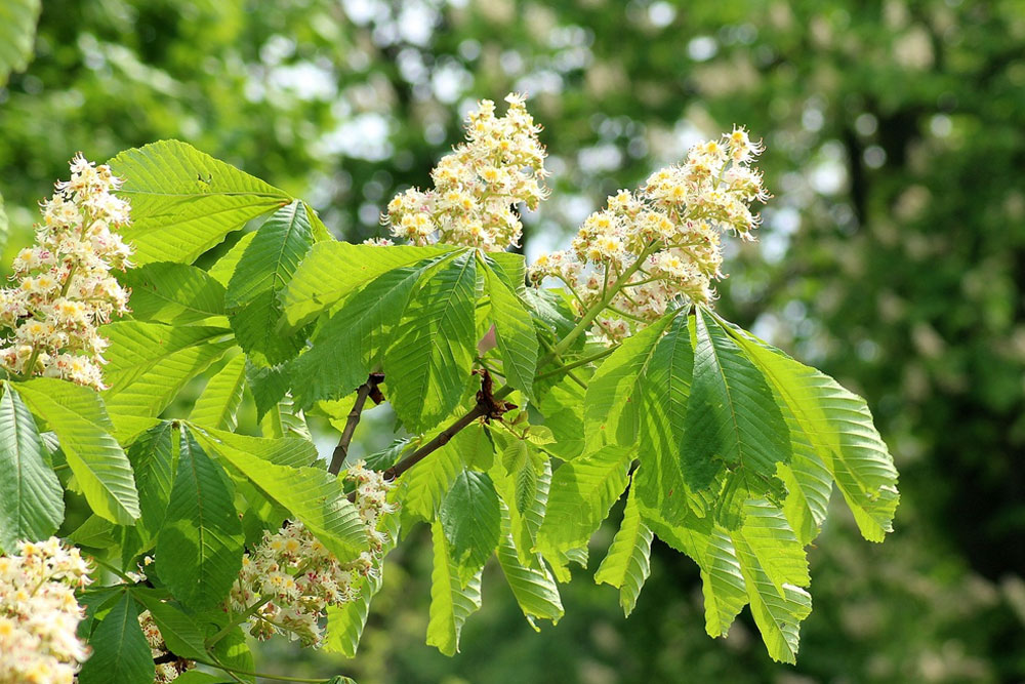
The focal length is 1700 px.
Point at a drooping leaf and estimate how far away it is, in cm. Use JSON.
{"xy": [199, 530], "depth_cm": 117.5}
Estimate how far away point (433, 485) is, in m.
1.357
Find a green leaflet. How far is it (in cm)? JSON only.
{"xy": [731, 423], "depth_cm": 117.4}
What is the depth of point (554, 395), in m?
1.344
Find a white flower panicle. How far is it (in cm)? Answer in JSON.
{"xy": [661, 237], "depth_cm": 126.8}
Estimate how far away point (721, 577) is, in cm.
129.0
